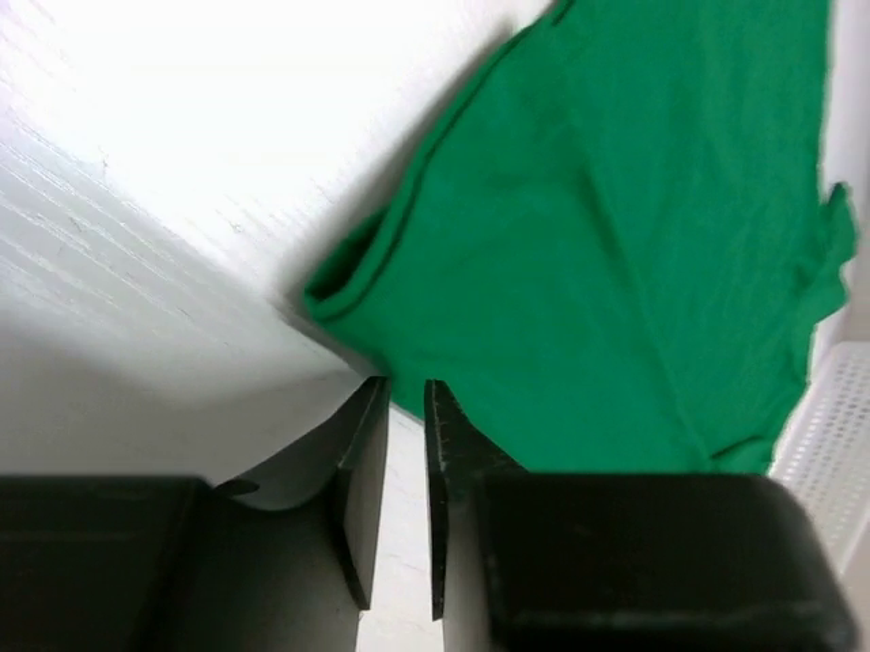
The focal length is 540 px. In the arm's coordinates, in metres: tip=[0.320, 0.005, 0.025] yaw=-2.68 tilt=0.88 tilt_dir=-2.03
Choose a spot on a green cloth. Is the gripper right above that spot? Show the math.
Green cloth: pixel (605, 250)
Spot straight below the gripper: (379, 377)
Offset right in the picture ≈ 0.111 m
Offset up in the picture ≈ 0.019 m
Picture right, in the arm's axes = (cos(yaw), sin(yaw)) = (cos(-2.68), sin(-2.68)) = (-0.895, -0.445)
Picture up, in the arm's axes = (-sin(yaw), cos(yaw)) = (0.445, -0.895)
Move = offset right × picture right + offset up × picture up = 0.111 × (-0.895, -0.445) + 0.019 × (0.445, -0.895) = (-0.091, -0.066) m
Target = tip + move = (0.320, 0.005) + (-0.091, -0.066) = (0.229, -0.061) m
Length of the move = √((-0.091)² + (-0.066)²) = 0.112 m
Lined up (within 0.02 m)? 0.112 ≥ 0.02, so no
